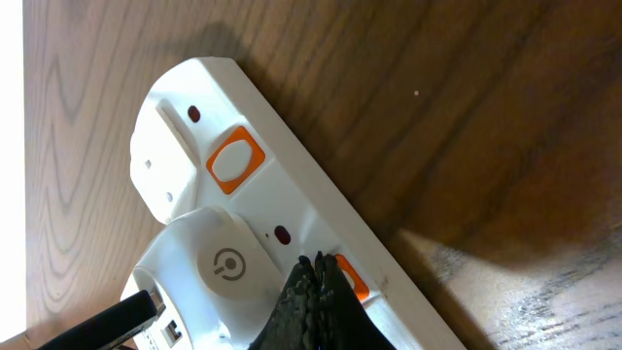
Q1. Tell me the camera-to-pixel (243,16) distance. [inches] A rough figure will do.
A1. 5 in.

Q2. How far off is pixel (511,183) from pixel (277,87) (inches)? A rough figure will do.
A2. 3 in.

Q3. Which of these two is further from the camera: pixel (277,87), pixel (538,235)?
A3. Pixel (277,87).

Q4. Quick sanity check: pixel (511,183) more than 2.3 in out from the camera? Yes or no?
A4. Yes.

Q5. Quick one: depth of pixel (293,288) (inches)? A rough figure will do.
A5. 3 in.

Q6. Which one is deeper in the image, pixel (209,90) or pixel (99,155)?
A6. Pixel (99,155).

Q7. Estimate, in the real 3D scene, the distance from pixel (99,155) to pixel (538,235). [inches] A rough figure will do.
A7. 11 in.

